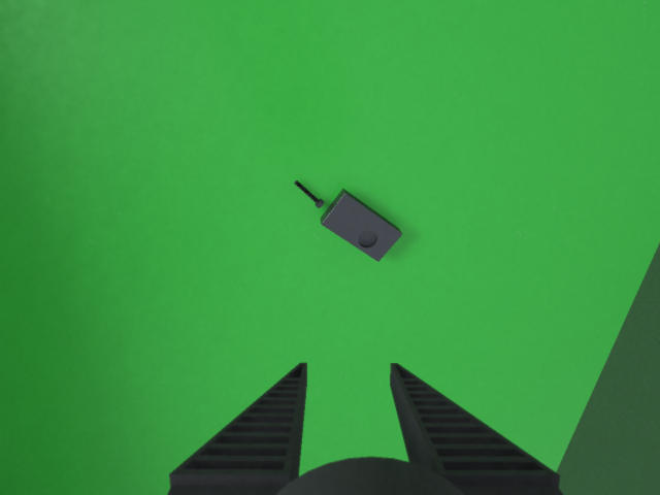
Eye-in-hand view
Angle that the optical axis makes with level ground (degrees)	64°
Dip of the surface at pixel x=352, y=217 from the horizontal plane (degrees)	0°
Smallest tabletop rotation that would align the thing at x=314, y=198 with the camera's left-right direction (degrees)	44°
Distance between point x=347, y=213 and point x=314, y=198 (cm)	4 cm
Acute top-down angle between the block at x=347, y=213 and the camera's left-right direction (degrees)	37°
